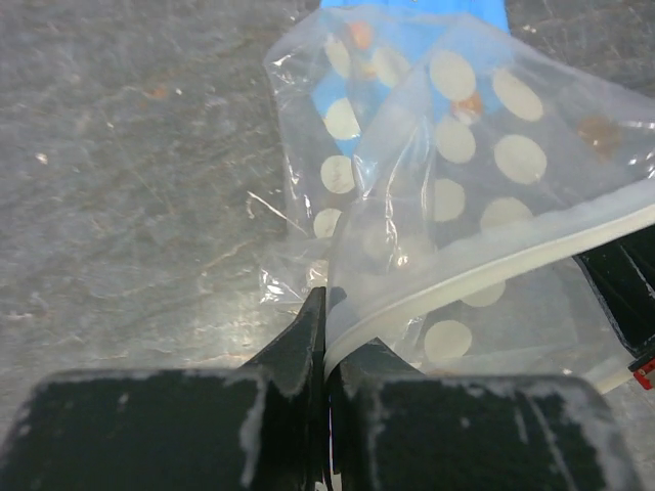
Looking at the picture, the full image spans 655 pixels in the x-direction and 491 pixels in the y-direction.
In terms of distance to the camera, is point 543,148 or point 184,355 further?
point 543,148

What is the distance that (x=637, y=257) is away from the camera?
0.179 m

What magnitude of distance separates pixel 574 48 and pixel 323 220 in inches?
12.13

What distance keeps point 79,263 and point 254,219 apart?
167 mm

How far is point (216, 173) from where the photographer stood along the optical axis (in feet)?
1.241

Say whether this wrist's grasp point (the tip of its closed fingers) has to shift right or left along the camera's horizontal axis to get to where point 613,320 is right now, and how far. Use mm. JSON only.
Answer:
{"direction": "right", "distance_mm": 131}

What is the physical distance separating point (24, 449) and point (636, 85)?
1.710 feet

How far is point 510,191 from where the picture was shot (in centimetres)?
40.6

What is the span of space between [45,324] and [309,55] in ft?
1.161

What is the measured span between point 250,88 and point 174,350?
25.8cm

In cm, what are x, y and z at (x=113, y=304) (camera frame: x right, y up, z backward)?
(-20.4, -5.5, -36.5)

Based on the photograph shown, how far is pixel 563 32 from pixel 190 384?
19.50 inches

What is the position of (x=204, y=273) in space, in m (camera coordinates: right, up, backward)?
(-0.120, -0.027, -0.370)

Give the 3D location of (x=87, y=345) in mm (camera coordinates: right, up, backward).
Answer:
(-225, -92, -362)

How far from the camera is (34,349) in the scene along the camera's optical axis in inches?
14.19

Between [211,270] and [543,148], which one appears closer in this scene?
[211,270]

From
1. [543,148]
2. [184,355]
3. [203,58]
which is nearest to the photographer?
[184,355]

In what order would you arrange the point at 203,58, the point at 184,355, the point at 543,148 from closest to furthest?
the point at 184,355
the point at 203,58
the point at 543,148

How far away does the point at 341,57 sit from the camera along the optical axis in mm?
386

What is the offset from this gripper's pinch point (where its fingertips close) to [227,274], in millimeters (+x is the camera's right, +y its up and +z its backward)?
(-96, -8, -221)

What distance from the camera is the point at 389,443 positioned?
0.101ft

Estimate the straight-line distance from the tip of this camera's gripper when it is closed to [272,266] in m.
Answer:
0.229

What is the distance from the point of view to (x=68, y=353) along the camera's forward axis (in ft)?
1.183

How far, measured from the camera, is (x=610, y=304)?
0.187 metres

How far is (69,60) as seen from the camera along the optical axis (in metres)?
0.385

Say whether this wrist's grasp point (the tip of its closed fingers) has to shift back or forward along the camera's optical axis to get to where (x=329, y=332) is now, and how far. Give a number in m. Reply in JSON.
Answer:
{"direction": "back", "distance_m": 0.048}

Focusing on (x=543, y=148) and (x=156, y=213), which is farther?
(x=543, y=148)
